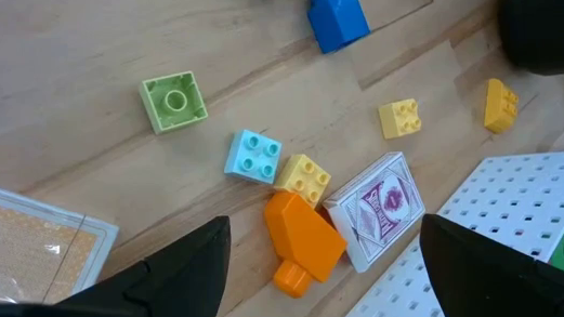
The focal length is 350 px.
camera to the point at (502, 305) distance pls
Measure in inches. 2.7in, roughly.
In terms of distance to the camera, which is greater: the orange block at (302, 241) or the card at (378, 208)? Looks like the card.
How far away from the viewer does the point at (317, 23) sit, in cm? The depth is 29.6cm.
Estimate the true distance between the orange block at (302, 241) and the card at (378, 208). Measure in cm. Just about 8.9cm.
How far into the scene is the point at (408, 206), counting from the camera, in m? Depth: 0.321m.
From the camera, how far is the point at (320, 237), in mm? 257mm or so.
